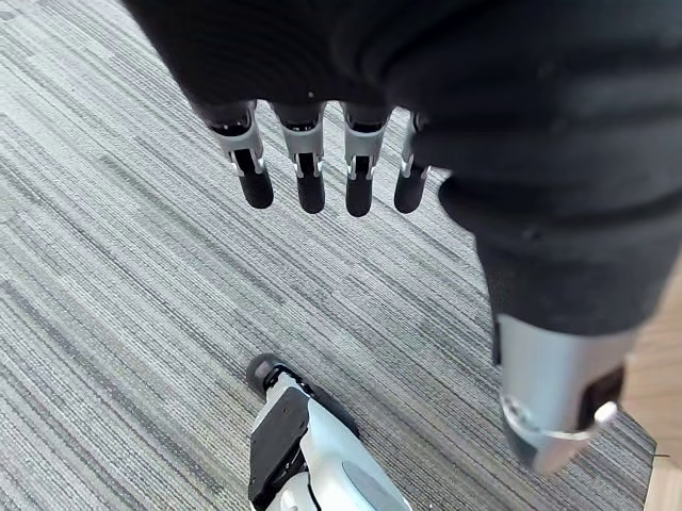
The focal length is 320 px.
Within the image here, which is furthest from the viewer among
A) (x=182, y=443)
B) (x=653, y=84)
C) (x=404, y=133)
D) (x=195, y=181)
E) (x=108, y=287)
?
(x=404, y=133)

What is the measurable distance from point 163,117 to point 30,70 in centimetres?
27.7

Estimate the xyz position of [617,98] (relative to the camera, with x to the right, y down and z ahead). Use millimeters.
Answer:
(32, -20, 39)

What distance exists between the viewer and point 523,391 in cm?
7.0

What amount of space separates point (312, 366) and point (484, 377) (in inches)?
11.31

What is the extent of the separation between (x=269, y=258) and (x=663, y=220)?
21.75 inches

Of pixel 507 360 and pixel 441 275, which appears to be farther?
pixel 441 275

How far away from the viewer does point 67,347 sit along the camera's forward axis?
0.450 meters

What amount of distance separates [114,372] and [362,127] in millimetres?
502

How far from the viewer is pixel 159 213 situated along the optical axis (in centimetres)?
55.9

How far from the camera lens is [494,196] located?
5.2 cm

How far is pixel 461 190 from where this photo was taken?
0.187 ft

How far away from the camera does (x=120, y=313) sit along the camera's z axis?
1.591 ft

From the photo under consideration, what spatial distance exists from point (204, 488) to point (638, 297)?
20.22 inches

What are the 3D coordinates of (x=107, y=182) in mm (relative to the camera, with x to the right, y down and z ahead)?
(-422, -143, 563)

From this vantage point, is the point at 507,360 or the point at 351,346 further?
the point at 351,346

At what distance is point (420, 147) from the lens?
6.2 cm

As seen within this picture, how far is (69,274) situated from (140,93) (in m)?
0.398

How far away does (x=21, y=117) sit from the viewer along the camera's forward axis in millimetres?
579

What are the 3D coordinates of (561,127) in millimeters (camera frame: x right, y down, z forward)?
(28, -18, 43)

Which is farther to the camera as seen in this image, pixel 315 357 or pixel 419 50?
pixel 315 357

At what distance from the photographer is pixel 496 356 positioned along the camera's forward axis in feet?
0.231

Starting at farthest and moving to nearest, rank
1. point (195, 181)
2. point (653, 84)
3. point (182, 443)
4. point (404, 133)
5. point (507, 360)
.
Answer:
point (404, 133), point (195, 181), point (182, 443), point (507, 360), point (653, 84)
